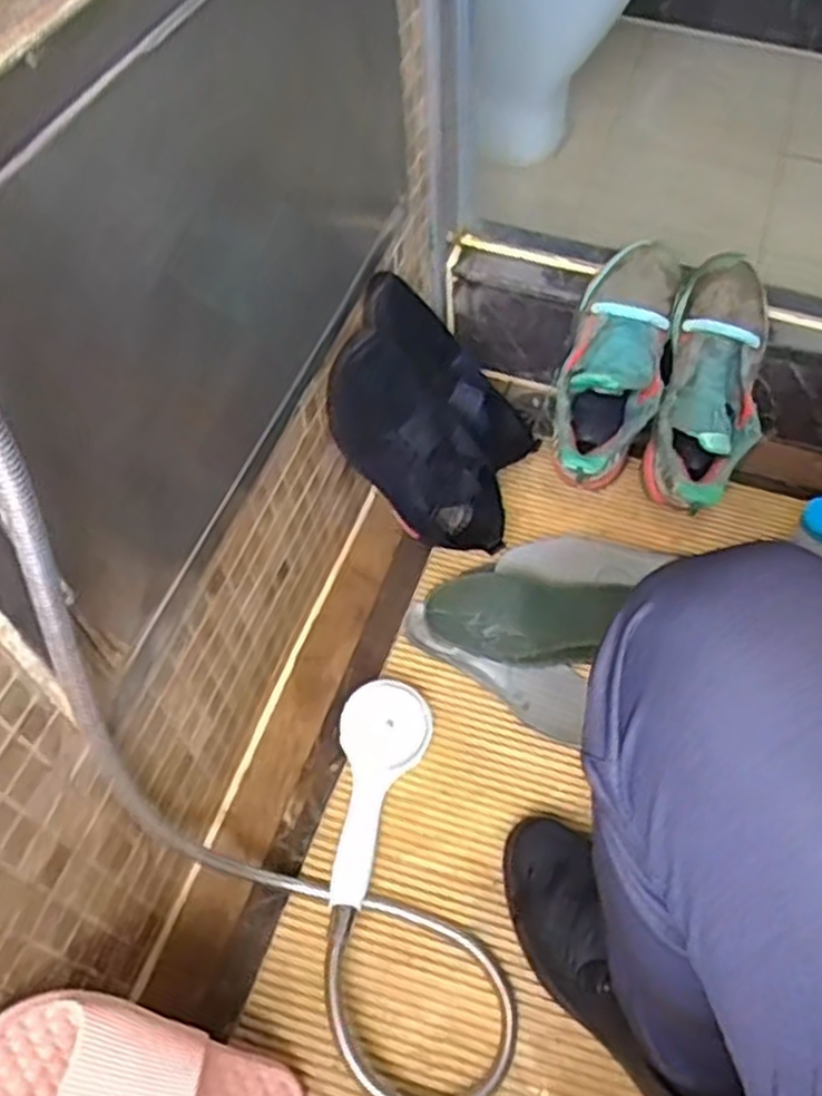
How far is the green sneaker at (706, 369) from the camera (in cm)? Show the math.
Edges: (743, 255), (689, 512)
Real size across the view ~ 28.5 cm
Apparent size = sqrt((743 - 689)**2 + (512 - 255)**2) = 263 px
Focal length ~ 860 px
Distance from the camera = focal length * real size / apparent size = 860 * 28.5 / 263 = 93.2 cm
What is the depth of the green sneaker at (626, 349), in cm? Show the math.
Edges: (645, 241), (583, 489)
Real size across the view ~ 28.2 cm
Apparent size = sqrt((645 - 583)**2 + (489 - 241)**2) = 256 px
Distance from the camera = focal length * real size / apparent size = 860 * 28.2 / 256 = 94.7 cm
